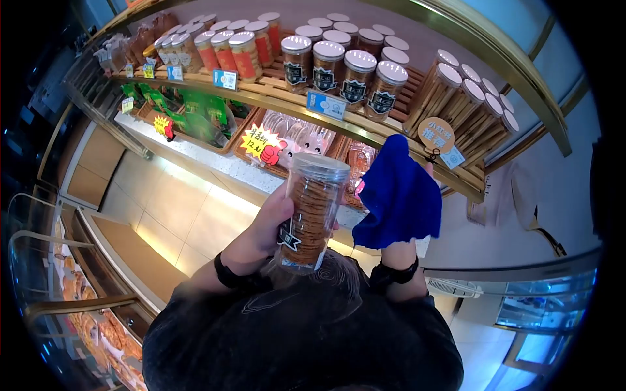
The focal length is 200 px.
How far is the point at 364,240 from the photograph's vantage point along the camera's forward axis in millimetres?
290

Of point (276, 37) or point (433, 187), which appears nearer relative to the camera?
point (433, 187)

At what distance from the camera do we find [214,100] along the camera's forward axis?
0.69 meters

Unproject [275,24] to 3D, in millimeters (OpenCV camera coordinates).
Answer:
(-72, -461, 409)

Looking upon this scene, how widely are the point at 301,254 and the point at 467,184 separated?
491 millimetres

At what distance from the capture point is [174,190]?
5.599ft

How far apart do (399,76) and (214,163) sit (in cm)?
79.4

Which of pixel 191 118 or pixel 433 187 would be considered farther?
pixel 191 118

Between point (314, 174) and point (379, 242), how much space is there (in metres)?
0.15

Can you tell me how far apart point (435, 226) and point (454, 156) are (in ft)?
0.88

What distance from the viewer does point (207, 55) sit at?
0.42m

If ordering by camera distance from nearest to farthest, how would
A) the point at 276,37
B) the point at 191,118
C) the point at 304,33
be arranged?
the point at 304,33, the point at 276,37, the point at 191,118

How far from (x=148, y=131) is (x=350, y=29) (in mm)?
1234

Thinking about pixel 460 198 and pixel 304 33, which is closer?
pixel 304 33

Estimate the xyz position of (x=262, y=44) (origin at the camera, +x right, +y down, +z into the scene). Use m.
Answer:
(-0.103, -0.393, 0.425)

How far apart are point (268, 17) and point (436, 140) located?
538mm

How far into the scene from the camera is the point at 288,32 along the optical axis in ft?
1.48

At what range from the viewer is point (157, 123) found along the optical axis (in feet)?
2.61

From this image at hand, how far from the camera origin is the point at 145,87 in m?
0.82

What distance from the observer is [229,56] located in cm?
41.6

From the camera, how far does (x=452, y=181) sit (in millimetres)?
423

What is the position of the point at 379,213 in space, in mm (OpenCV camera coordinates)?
(101, 29, 247)

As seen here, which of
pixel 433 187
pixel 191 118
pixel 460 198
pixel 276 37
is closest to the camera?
pixel 433 187
